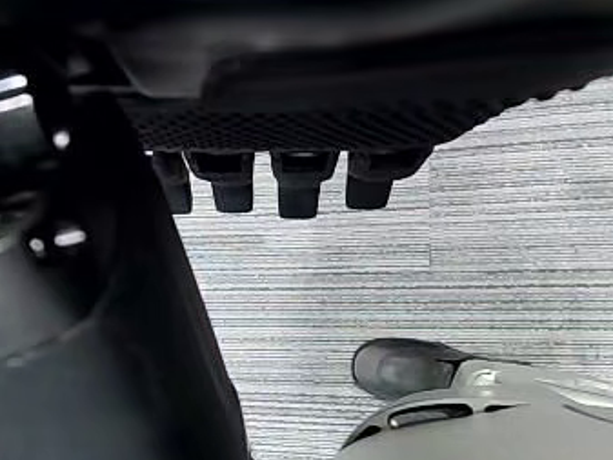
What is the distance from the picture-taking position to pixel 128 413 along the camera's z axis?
0.190 ft

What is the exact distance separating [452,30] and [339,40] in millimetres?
12

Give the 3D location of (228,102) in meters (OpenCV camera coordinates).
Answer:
(-0.010, -0.015, 0.069)

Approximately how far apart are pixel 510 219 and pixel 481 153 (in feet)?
0.253

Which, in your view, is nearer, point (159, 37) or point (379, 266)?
point (159, 37)

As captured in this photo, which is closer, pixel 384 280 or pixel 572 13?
pixel 572 13

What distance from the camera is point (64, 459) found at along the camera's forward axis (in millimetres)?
56

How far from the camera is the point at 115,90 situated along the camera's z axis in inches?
2.46

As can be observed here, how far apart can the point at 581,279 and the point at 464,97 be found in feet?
1.894

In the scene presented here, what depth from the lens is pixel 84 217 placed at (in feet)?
0.179

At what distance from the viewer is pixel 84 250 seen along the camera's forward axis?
0.053 metres

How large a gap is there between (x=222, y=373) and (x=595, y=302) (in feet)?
1.938

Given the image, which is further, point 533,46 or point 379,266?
point 379,266

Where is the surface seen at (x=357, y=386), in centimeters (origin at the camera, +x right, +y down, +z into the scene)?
(5.6, 17.3, 59.4)

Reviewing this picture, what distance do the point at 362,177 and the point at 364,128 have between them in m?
0.055

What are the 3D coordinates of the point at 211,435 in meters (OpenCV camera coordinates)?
(-0.013, 0.027, 0.069)

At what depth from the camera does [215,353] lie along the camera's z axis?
0.075 metres

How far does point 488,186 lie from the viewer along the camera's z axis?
61.5cm

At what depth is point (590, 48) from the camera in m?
0.067

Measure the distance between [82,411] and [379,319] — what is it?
0.564 m

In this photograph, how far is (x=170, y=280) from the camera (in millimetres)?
66
